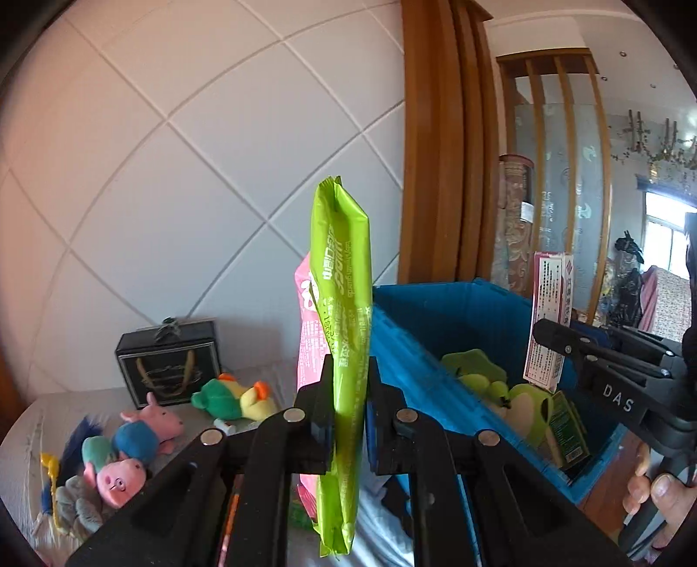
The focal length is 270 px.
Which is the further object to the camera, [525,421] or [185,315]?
[185,315]

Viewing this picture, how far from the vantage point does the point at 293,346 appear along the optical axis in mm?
753

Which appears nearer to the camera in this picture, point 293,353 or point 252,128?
point 252,128

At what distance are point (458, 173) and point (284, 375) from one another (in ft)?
2.585

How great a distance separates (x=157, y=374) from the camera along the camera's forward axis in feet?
1.583

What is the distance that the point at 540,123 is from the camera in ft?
2.783

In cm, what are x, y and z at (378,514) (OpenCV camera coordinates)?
(4.8, 34.5, 31.0)

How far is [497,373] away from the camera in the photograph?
487 millimetres

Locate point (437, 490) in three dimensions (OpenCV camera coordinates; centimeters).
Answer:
(2.2, 4.7, 4.9)

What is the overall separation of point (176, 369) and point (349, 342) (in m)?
0.594

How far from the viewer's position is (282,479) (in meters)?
0.054

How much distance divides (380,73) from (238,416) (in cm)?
99.3

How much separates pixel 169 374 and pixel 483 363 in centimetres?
70.3

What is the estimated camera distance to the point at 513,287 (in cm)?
100.5

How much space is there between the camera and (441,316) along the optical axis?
0.630 meters

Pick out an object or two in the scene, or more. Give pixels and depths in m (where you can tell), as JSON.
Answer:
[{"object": "green plush frog", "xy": [519, 393], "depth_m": 0.323}, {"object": "green-and-yellow plush bird", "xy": [235, 399], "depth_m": 0.481}, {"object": "dark green carton", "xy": [566, 432]}, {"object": "green-and-pink wipes pack", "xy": [344, 305]}, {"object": "blue crate", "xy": [458, 314], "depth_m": 0.647}]

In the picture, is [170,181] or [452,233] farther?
[452,233]

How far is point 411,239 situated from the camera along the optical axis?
0.757 metres
